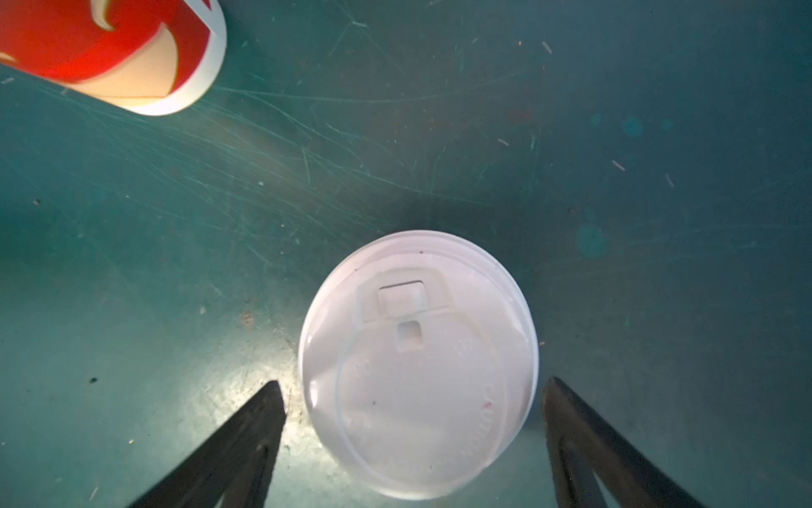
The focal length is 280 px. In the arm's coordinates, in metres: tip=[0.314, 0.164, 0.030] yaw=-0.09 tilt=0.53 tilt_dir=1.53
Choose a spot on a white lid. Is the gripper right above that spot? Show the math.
White lid: at (418, 350)
Where the gripper would land: (406, 403)
Error right in the picture ≈ 0.005 m
Error up in the picture ≈ 0.016 m
Picture right, in the arm's axes = (cos(yaw), sin(yaw)) = (cos(-0.09), sin(-0.09)) = (0.996, -0.090)
Picture up, in the arm's axes = (-sin(yaw), cos(yaw)) = (0.090, 0.996)
Move = error right × picture right + error up × picture up = 0.005 × (0.996, -0.090) + 0.016 × (0.090, 0.996) = (0.006, 0.015) m
Goal = tip + move = (0.314, 0.164) + (0.006, 0.015) = (0.320, 0.179) m
Length of the move = √(0.006² + 0.015²) = 0.016 m
Lined up (within 0.02 m)? 0.016 < 0.02, so yes
